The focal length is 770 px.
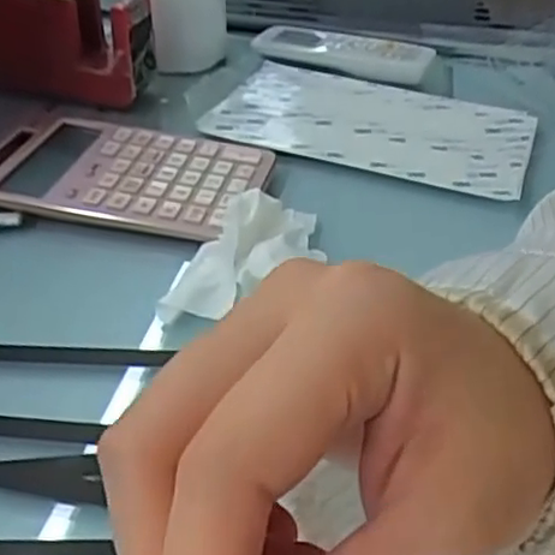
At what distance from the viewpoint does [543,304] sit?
18.0cm

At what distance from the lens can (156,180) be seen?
0.487 metres

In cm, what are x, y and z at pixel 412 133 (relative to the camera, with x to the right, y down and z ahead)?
(10.1, -10.8, 56.2)

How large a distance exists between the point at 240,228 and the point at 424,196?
154 millimetres

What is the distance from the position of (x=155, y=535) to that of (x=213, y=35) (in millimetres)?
595

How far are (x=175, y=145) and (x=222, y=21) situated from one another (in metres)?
0.223

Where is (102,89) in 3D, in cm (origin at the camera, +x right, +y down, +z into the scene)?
(-13.4, -14.7, 60.8)

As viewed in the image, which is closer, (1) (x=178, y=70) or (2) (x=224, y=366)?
(2) (x=224, y=366)

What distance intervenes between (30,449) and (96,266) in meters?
0.155

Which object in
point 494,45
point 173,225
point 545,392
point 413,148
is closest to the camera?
point 545,392

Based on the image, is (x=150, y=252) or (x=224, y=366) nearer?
(x=224, y=366)

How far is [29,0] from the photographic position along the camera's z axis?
576mm

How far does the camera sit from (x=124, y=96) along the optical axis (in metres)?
0.610

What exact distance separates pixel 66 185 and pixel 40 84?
0.176m

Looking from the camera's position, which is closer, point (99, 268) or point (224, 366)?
point (224, 366)

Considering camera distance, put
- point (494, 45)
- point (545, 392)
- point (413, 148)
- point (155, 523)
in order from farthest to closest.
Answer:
1. point (494, 45)
2. point (413, 148)
3. point (545, 392)
4. point (155, 523)

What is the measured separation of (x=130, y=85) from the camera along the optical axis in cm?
59.3

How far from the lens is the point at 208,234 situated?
17.94 inches

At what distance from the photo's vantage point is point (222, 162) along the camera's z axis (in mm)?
508

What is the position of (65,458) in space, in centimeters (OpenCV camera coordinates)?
(-8.7, 7.5, 34.1)

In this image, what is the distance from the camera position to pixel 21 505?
324mm

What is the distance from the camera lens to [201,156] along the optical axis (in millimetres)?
514
